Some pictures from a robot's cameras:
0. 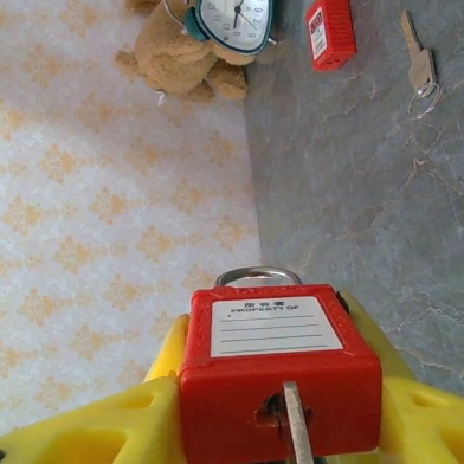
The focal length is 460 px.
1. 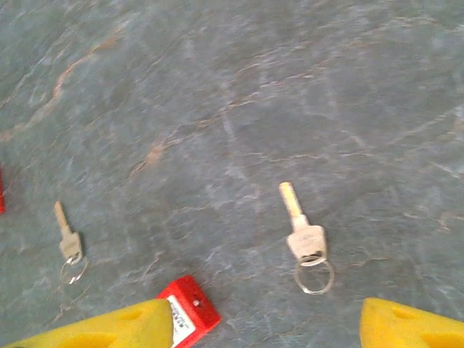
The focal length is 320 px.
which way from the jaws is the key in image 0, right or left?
right
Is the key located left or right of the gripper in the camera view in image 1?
left
